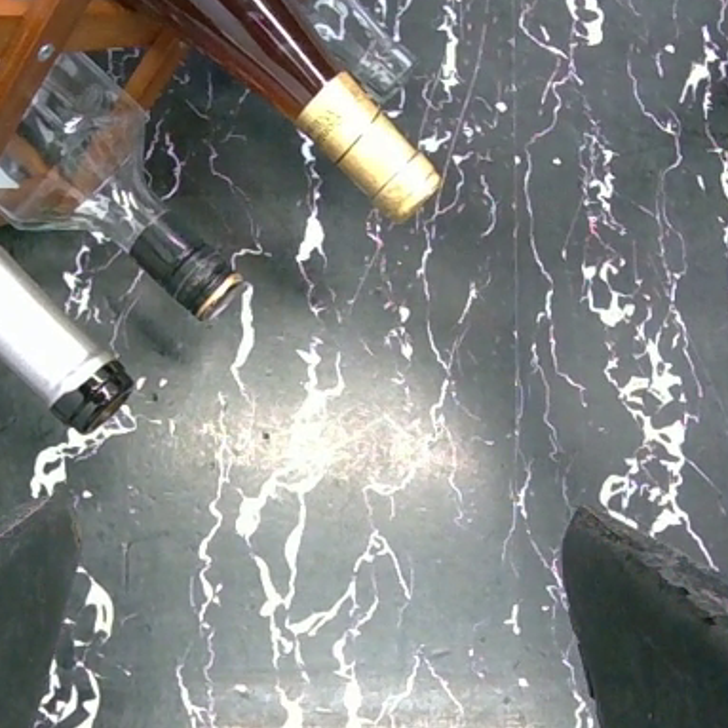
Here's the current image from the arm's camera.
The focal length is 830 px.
Question: Width of the gold foil cap at (356, 135) please. (Unit: centimeters)
Answer: around 2.8 centimetres

Question: Length of the gold foil cap at (356, 135) (centimeters)?
Answer: around 6.1 centimetres

Question: Could you estimate how far the gold foil cap at (356, 135) is from the camera (centimeters)?
Answer: around 33.9 centimetres

